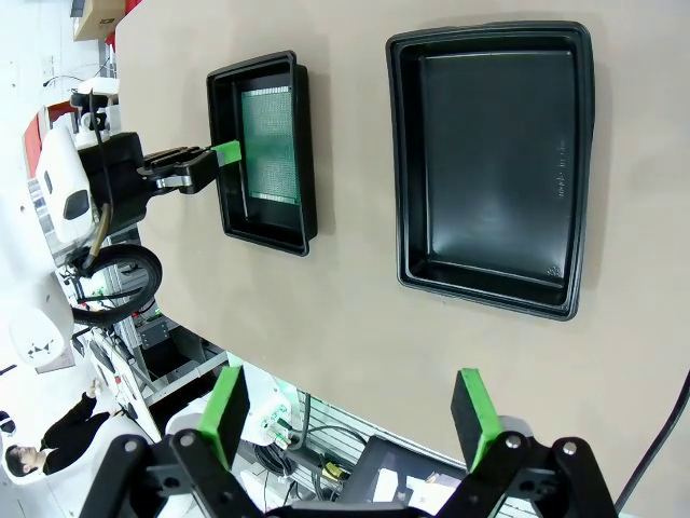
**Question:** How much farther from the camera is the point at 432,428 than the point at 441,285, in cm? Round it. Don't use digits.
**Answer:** ten centimetres

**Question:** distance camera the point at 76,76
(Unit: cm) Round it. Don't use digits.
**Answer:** two hundred twenty-five centimetres

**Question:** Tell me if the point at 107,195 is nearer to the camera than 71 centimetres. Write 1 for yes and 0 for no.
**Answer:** 1

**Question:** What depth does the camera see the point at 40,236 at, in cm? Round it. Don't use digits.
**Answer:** twenty-four centimetres

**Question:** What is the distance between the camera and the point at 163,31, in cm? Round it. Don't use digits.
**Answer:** forty-four centimetres

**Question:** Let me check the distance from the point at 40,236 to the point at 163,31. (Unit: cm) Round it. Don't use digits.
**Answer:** thirty-eight centimetres

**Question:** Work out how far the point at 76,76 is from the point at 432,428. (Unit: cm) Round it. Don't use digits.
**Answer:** three hundred thirty-seven centimetres

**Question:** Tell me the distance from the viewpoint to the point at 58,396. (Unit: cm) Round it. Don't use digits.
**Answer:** two hundred twenty-six centimetres

